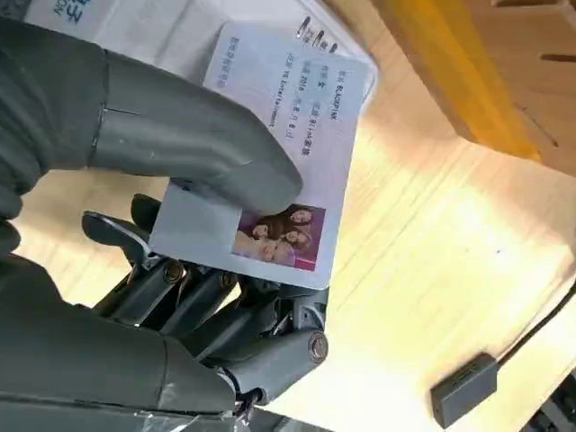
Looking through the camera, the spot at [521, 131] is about 197 millimeters away.
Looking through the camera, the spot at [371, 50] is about 214 millimeters away.
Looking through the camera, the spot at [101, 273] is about 205 millimeters away.
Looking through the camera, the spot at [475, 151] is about 279 millimeters away.
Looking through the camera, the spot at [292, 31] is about 180 millimeters away.
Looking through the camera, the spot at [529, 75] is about 154 millimeters away.
